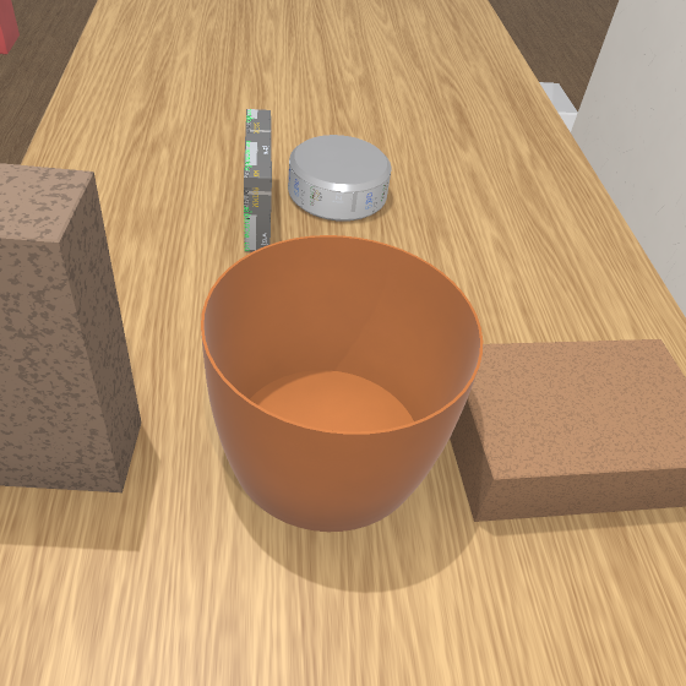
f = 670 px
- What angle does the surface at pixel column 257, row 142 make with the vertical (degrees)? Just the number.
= 90
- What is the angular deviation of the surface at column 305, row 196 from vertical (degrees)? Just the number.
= 0
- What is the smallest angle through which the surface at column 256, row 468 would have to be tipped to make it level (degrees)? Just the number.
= 85
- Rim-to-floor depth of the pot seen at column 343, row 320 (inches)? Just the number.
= 3.9
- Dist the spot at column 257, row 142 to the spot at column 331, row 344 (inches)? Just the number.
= 7.0
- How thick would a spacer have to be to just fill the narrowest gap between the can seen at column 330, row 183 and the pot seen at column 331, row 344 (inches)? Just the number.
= 6.2
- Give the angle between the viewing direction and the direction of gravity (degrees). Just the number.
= 45
